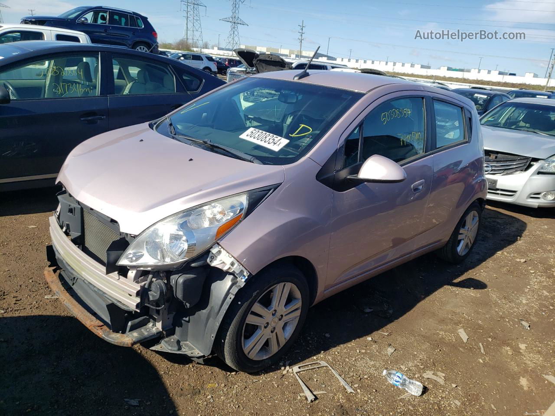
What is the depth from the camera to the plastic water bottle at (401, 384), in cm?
292.4
